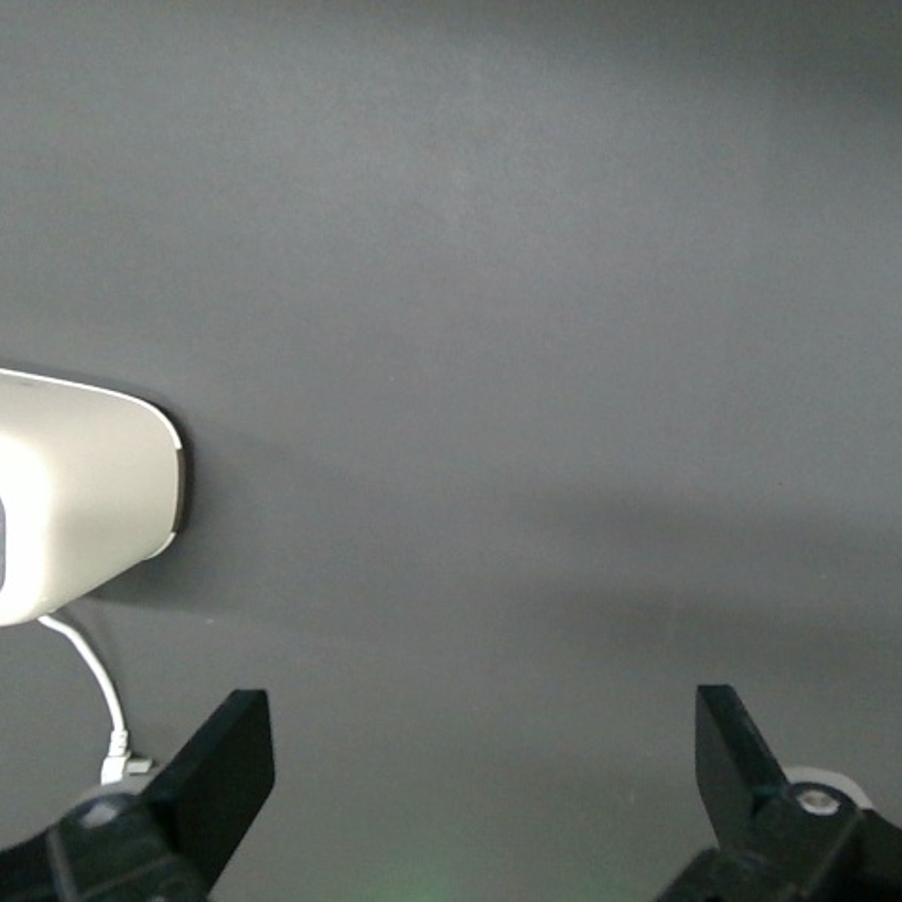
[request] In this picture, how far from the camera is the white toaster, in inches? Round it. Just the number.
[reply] 17
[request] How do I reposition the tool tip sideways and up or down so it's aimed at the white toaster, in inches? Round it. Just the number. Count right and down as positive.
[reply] -11, -1
